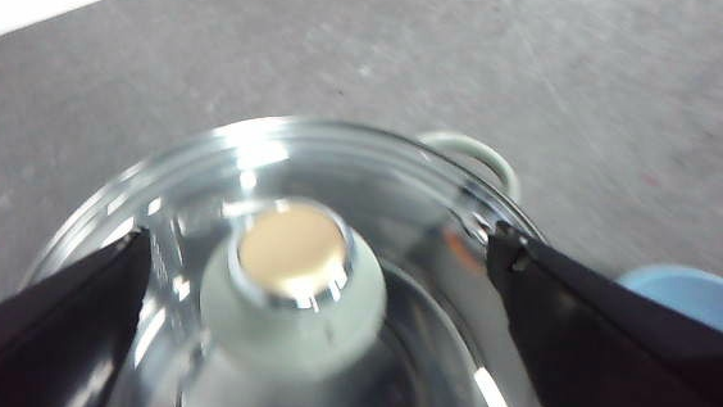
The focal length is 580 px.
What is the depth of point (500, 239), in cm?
12.8
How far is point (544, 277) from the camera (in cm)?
10.7
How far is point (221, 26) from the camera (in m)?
0.625
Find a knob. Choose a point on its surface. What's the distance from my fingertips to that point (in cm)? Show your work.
Where the fingertips would meet: pixel (321, 243), depth: about 13.3 cm
Knob: pixel (294, 285), depth: about 19.9 cm
Forward = object depth - fingertip depth = 19.9 - 13.3 = 6.6 cm
Right of the fingertips: about -0.9 cm
Down from the fingertips: about 2.8 cm
Total distance = sqrt(forward^2 + right^2 + down^2) = sqrt(6.6^2 + (-0.9)^2 + 2.8^2) = 7.2 cm
